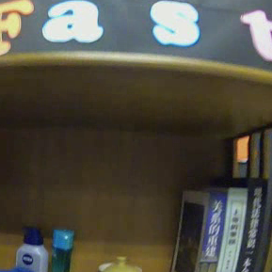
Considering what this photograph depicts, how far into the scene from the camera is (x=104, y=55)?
0.315m

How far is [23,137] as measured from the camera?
2.050 ft

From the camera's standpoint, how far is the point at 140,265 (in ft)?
1.960

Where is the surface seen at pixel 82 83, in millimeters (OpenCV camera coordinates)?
(-62, -74, 368)

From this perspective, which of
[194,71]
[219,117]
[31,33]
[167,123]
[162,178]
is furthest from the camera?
[31,33]

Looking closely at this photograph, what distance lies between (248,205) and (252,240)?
0.065 m

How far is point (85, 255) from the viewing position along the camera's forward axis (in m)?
0.588

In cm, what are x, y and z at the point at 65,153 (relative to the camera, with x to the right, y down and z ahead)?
(-14.6, 4.0, 62.9)

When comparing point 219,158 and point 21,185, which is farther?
point 219,158

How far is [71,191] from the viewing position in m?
0.613

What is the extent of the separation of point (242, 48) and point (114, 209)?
89.8cm

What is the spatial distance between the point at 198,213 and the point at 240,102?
223 mm

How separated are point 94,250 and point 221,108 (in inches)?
15.96

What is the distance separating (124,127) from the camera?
62.1cm

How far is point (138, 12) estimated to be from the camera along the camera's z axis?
111.9 cm

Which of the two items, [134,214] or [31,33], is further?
[31,33]

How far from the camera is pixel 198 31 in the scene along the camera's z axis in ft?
3.675
